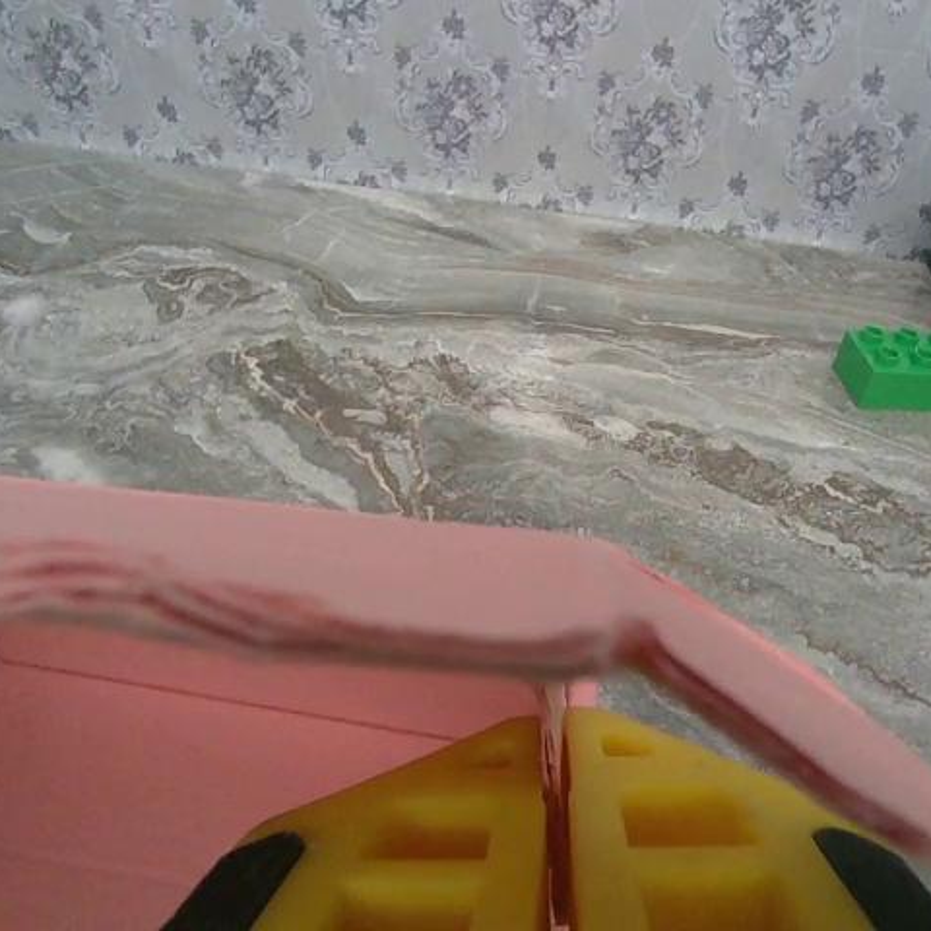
Question: Which way should the wrist camera pan, right or left, to push the green Duplo brick at pixel (893, 369) out of the image soonest?
[1] right [2] left
Answer: 2

Question: For a grab at the centre of this view, which way would the grab be too far relative to the green Duplo brick at pixel (893, 369), left or right?
[1] left [2] right
Answer: 1

